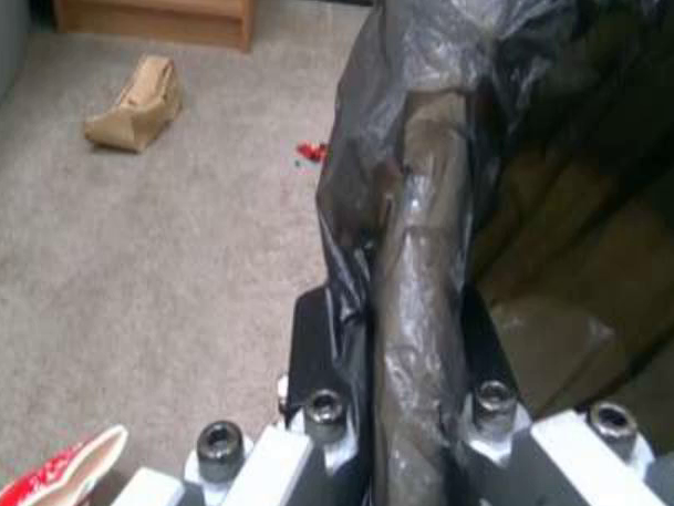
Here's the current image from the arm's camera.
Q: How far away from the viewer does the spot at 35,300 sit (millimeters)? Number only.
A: 650
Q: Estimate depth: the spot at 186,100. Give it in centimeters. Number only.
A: 99
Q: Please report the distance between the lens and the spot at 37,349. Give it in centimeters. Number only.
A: 61
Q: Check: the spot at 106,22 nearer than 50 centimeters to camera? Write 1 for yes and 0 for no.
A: 0
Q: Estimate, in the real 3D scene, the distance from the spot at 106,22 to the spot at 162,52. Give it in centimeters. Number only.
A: 14
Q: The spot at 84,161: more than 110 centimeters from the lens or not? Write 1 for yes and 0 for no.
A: 0
